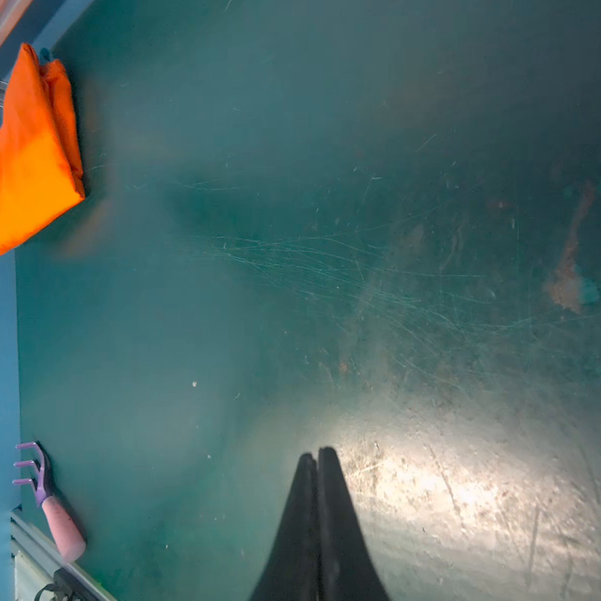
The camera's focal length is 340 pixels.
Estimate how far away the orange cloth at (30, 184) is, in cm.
46.9
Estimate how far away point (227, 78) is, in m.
0.29
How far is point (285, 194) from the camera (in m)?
0.26
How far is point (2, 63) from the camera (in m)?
0.54
